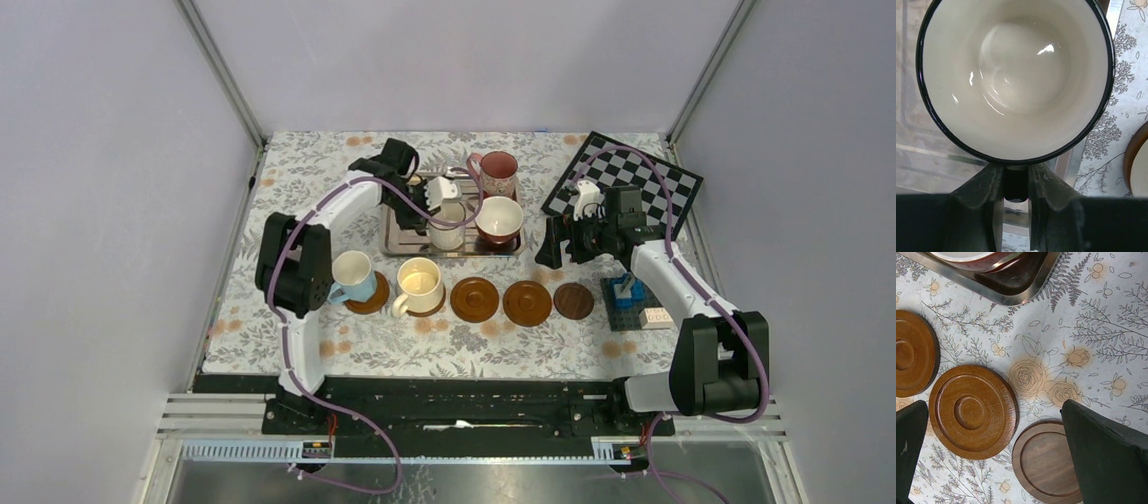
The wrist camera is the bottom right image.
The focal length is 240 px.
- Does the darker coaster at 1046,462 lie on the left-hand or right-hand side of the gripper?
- Right, that's it.
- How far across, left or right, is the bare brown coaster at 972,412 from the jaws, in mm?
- Just about 26 millimetres left.
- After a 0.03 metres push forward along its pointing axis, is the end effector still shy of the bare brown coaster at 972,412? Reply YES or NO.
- YES
